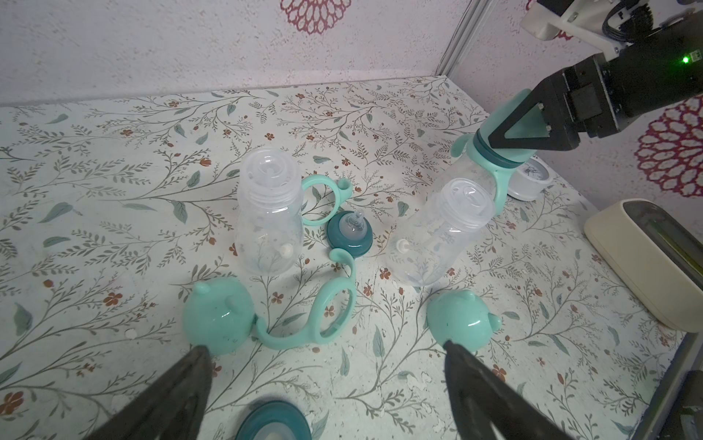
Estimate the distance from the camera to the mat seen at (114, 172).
It's roughly 12.9 inches from the lens.
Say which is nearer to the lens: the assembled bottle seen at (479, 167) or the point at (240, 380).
the point at (240, 380)
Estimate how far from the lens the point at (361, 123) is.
19.9 inches.
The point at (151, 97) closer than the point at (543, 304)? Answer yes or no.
no
